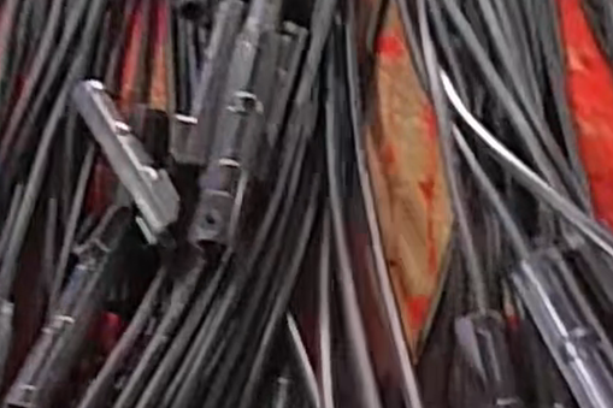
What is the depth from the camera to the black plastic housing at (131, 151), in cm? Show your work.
Edges: (84, 80), (167, 231)
Actual size across the view ≈ 11.8 cm
Size in pixels = sqrt((167 - 84)^2 + (231 - 80)^2) = 172 px
Focal length ≈ 890 px
Distance from the camera = focal length * actual size / size in pixels = 890 * 11.8 / 172 = 61.1 cm
